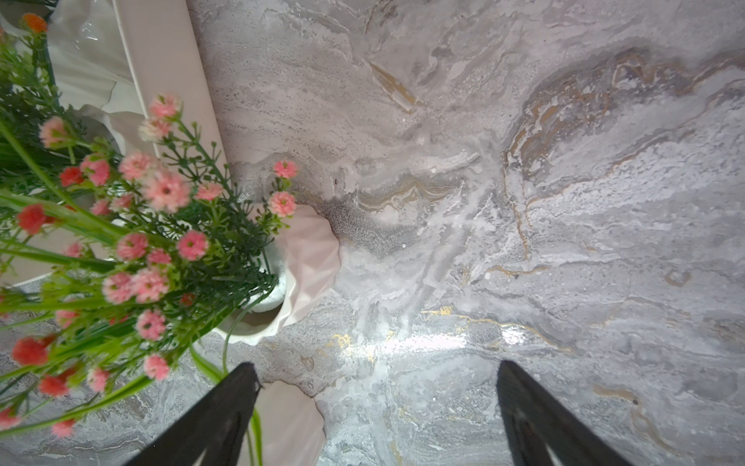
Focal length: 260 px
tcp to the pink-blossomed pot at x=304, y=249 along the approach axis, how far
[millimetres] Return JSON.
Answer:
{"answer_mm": 90}
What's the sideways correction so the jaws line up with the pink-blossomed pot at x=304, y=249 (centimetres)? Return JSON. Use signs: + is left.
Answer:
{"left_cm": 4.8}
